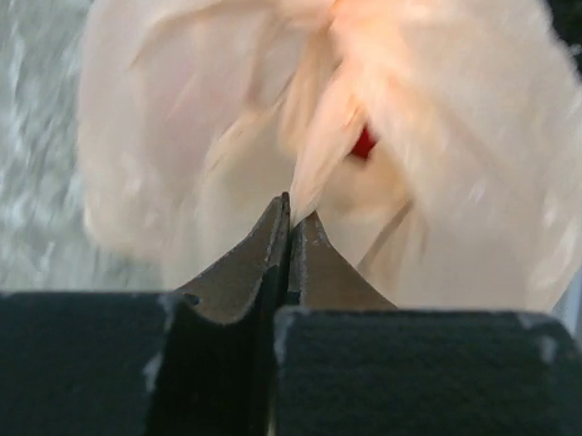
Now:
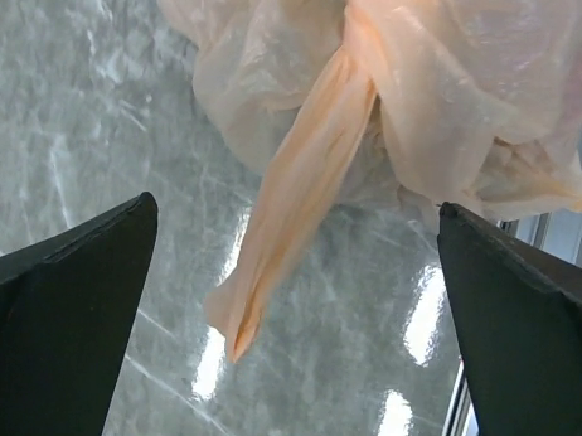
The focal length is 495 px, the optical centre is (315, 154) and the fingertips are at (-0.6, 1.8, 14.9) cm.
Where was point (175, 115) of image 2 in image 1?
[77, 265]
